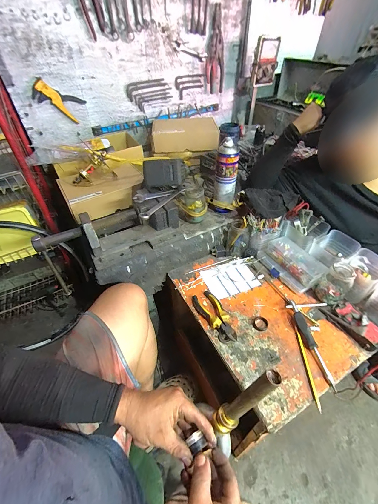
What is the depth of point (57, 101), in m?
0.858
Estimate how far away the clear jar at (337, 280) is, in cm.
58.5
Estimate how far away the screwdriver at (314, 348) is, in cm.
51.1
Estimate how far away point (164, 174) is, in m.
0.640
